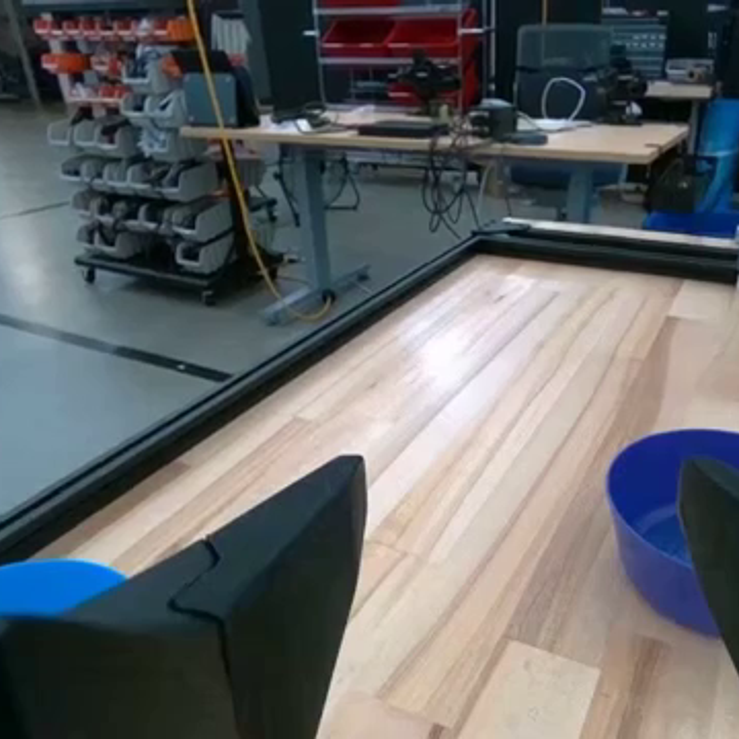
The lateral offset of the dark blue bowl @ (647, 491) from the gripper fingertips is 8.7cm to the right.
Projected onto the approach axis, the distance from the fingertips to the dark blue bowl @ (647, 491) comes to 22.2cm.
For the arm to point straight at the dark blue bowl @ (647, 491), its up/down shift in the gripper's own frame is 12.8cm down.
